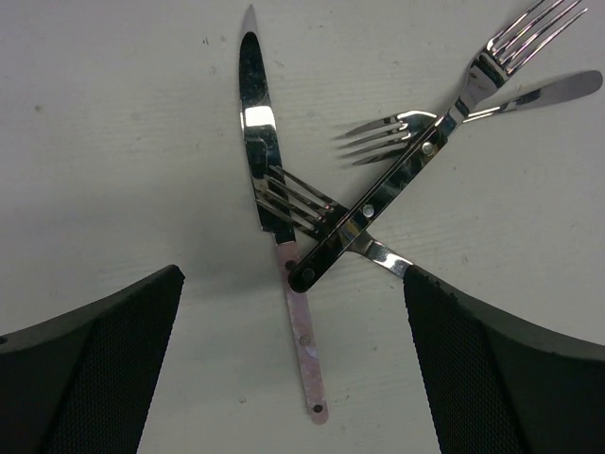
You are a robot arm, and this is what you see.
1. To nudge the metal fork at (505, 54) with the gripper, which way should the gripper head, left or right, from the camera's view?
right
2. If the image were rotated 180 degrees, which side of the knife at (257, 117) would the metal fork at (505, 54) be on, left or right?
left
